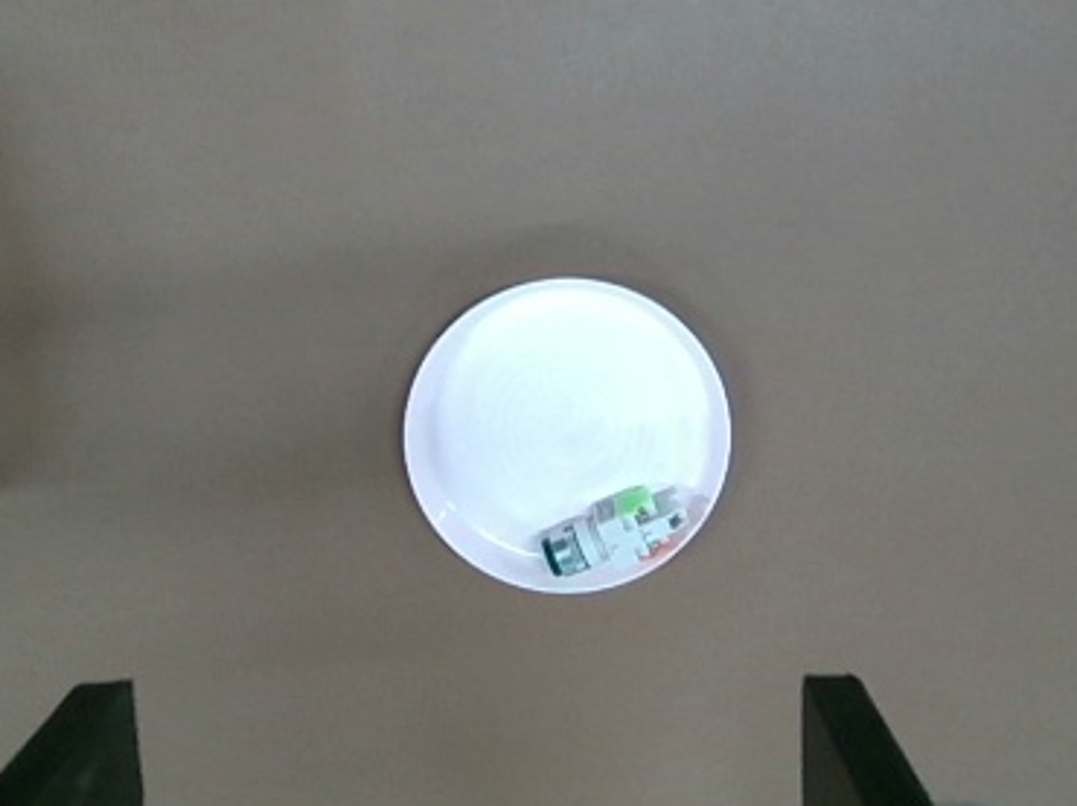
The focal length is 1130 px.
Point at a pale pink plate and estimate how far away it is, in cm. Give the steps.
Pixel: (557, 405)
Opposite edges: (403, 436), (729, 436)
Span in the image = 729 - 403 = 326 px
True span ~ 18.6 cm
Distance from the camera = focal length * true span / span in the image = 1130 * 18.6 / 326 = 64.5 cm
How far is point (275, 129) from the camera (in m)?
0.624
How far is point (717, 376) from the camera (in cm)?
63.8
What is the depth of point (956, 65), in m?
0.620
